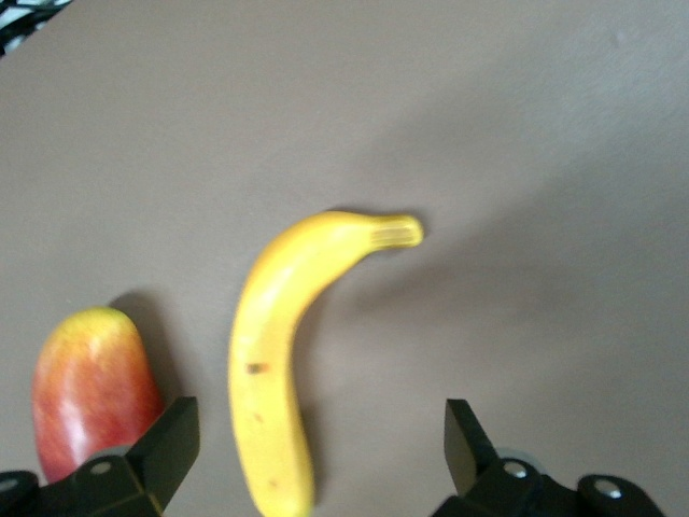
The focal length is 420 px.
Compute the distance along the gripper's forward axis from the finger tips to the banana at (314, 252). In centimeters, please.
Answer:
Something like 5.2 centimeters.
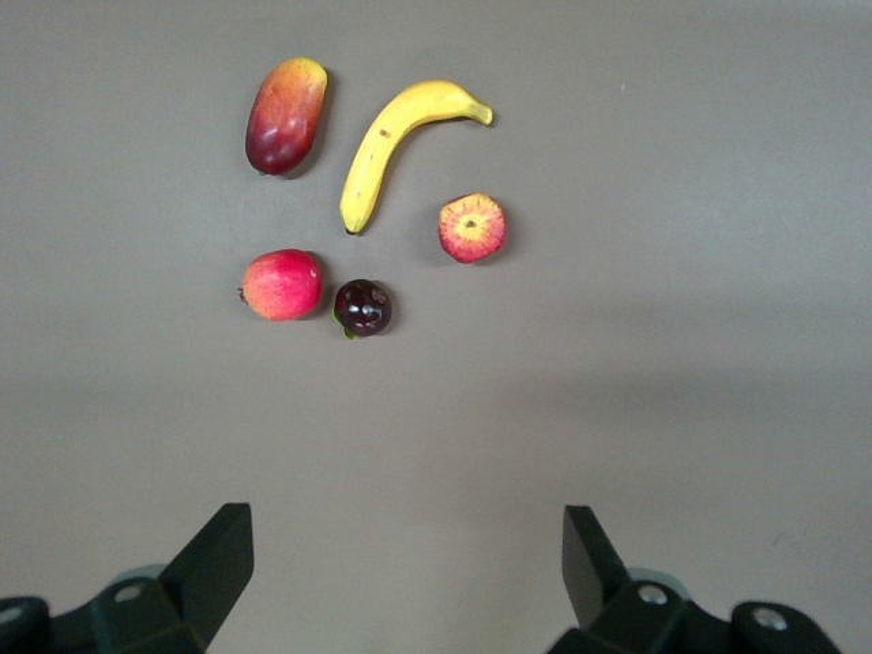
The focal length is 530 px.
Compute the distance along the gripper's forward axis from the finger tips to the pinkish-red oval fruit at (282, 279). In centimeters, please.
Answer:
Something like 36.6 centimeters.
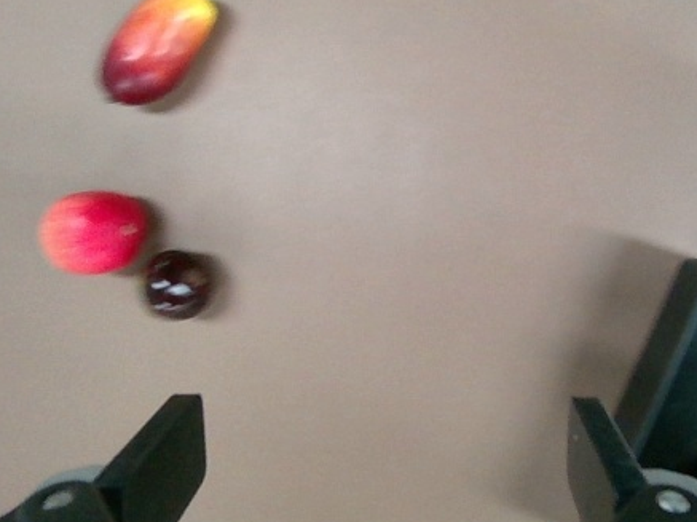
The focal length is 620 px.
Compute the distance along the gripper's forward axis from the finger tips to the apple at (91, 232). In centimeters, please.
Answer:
Something like 34.3 centimeters.
